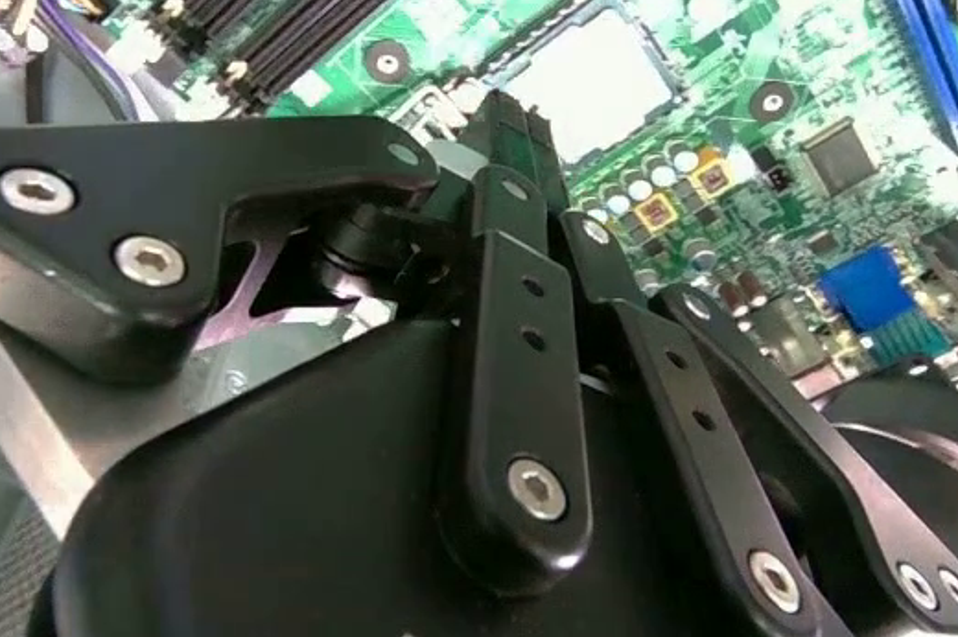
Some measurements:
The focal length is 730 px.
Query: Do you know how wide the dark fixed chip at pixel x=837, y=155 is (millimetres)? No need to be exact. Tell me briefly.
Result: Best guess: 14 mm.
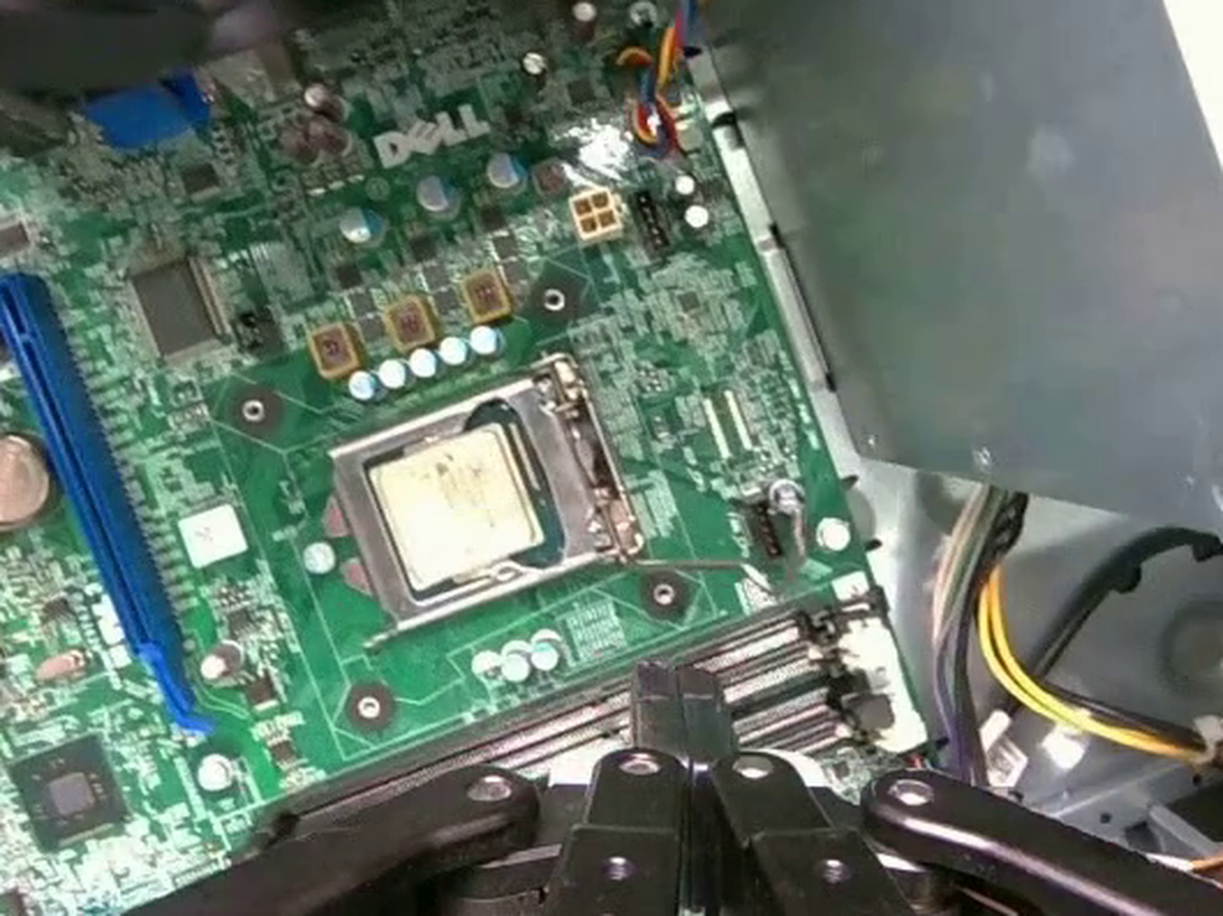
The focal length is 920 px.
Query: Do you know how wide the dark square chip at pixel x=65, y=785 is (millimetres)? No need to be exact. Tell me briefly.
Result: Best guess: 21 mm.
